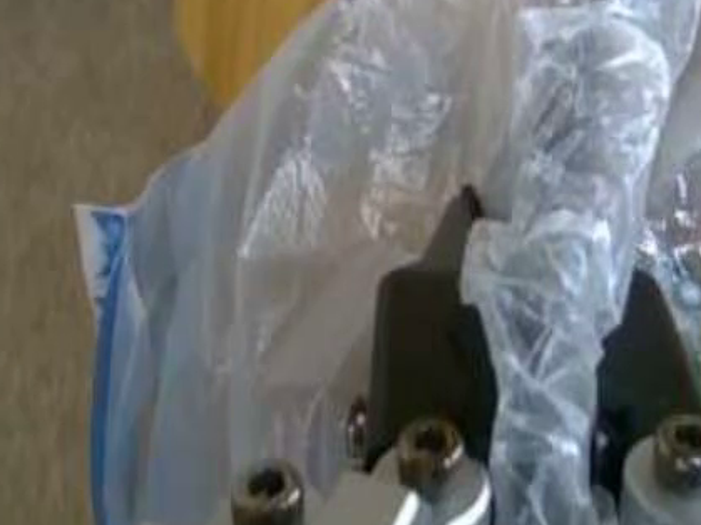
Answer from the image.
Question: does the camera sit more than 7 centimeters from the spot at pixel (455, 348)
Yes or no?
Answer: Yes.

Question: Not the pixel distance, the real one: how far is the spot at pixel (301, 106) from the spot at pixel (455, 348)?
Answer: roughly 6.5 centimeters

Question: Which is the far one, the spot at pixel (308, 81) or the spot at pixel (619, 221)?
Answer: The spot at pixel (308, 81), by depth.

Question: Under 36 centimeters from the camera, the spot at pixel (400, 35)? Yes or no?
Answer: Yes.

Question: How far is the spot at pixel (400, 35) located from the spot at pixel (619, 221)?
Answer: My estimate is 5.7 centimeters.

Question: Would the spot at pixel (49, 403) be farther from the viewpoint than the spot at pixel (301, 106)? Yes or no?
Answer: Yes.

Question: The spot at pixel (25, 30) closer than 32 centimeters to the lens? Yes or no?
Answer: No.

